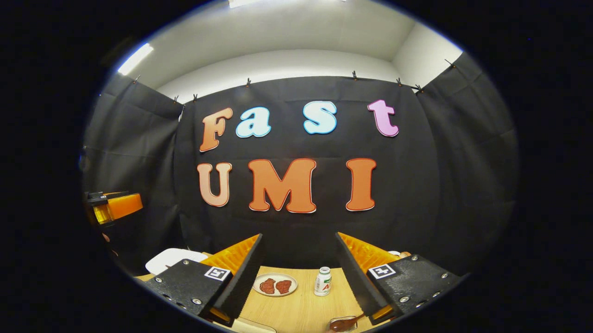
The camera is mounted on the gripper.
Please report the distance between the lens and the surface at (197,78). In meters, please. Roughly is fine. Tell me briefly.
The camera sees the surface at (197,78) at a depth of 0.86 m.

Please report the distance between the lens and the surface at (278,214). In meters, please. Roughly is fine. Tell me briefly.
The camera sees the surface at (278,214) at a depth of 0.74 m.

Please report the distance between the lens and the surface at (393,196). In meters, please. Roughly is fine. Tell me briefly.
The camera sees the surface at (393,196) at a depth of 0.67 m.

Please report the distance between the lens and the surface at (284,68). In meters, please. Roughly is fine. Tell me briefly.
The camera sees the surface at (284,68) at a depth of 0.91 m.

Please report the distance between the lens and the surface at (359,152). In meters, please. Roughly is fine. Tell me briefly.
The camera sees the surface at (359,152) at a depth of 0.73 m.

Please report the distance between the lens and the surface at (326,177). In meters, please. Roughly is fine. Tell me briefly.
The camera sees the surface at (326,177) at a depth of 0.73 m.

